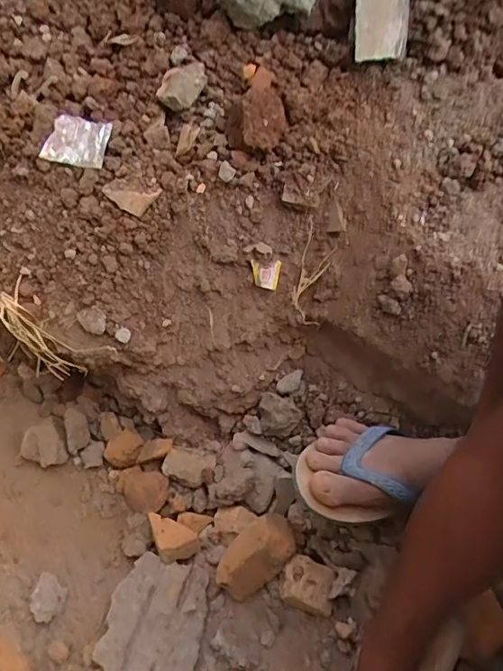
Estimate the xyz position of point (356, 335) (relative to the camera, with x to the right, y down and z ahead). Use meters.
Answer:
(0.125, 0.001, 0.619)

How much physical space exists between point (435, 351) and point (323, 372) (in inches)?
5.81

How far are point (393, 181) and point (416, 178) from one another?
0.035m

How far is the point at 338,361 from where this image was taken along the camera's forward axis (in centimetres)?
66.6

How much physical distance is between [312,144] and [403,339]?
0.243m

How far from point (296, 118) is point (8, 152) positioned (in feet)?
1.186

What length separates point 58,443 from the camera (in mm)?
729

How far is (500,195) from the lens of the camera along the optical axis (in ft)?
1.976

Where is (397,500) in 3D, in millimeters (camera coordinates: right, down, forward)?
(156, 176, 556)

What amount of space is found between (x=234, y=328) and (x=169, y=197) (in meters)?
0.171

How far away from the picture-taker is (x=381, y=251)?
23.50 inches

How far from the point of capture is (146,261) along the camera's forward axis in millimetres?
604

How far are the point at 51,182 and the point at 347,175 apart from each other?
0.348 m

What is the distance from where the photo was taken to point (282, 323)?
63.7 cm

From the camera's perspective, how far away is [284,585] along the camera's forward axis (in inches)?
24.71

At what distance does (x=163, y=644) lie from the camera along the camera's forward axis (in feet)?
2.024

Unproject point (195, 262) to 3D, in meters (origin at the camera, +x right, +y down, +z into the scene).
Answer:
(-0.066, -0.085, 0.609)

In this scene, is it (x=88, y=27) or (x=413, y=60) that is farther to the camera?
(x=88, y=27)

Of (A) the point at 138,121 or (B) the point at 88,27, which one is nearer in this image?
(A) the point at 138,121

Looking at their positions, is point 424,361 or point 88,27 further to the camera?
point 88,27

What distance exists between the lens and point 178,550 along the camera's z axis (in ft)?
2.141
